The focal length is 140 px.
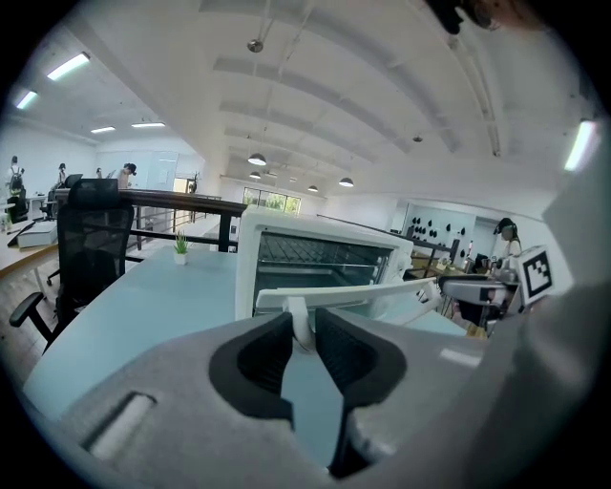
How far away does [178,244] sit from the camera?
0.451 m

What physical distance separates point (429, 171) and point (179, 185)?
7382 mm

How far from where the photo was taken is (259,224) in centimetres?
19.3

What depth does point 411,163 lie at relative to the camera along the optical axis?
352.8 centimetres

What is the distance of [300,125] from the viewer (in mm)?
3481

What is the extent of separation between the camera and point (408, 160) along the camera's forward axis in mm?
3618

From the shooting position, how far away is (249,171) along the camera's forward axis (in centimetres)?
527.2

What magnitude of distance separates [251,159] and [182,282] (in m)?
3.887

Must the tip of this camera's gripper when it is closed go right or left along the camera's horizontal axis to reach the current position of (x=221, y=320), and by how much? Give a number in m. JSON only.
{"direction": "left", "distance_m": 0.209}

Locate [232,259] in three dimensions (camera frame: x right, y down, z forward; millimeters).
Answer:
(-346, 86, 643)

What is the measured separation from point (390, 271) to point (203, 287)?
1.790 ft

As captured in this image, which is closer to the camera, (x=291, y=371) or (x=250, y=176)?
(x=291, y=371)

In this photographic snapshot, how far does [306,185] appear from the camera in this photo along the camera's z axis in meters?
6.099

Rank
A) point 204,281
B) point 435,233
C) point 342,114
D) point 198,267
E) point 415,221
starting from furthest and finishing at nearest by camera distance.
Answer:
point 415,221, point 435,233, point 342,114, point 198,267, point 204,281

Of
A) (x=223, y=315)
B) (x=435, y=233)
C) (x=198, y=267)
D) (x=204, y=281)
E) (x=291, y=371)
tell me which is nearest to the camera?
(x=291, y=371)

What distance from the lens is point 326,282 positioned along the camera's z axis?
0.469 meters

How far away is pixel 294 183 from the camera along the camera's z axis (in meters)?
5.989

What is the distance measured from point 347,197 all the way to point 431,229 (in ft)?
11.478

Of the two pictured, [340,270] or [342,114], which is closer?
[340,270]

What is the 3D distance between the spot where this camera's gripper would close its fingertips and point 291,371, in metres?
0.219

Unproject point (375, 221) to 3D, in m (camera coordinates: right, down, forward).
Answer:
(2.691, -0.768, 5.110)

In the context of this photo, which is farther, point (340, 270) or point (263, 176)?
point (263, 176)

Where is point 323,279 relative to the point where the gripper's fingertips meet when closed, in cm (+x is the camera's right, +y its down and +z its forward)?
(5.5, 7.8, 37.4)

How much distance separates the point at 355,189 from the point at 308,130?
2904mm

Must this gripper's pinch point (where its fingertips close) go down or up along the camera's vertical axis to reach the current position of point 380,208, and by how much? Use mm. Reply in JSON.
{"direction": "up", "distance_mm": 1289}

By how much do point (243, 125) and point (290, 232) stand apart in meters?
5.005

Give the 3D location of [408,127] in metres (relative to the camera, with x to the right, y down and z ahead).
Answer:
(2.490, -2.747, 2.466)
